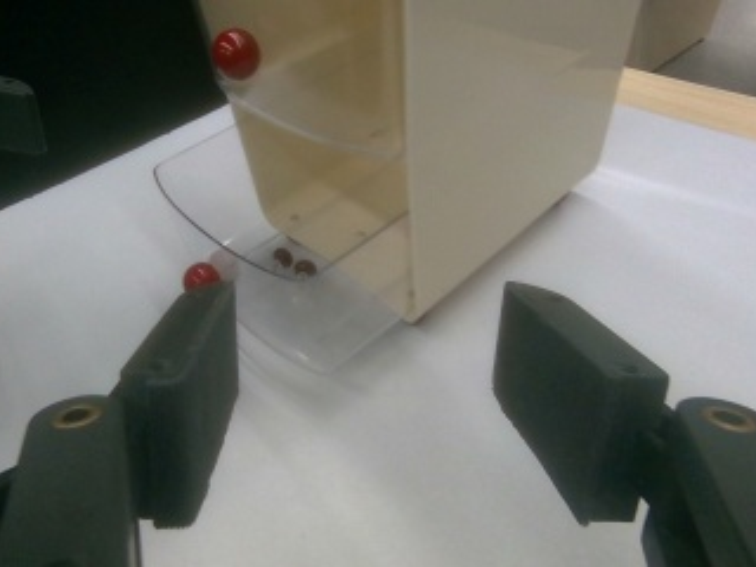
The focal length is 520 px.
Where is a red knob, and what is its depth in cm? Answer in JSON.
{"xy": [235, 53], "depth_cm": 17.9}
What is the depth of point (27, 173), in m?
0.414
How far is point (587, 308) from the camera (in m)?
0.247
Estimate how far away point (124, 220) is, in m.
0.363
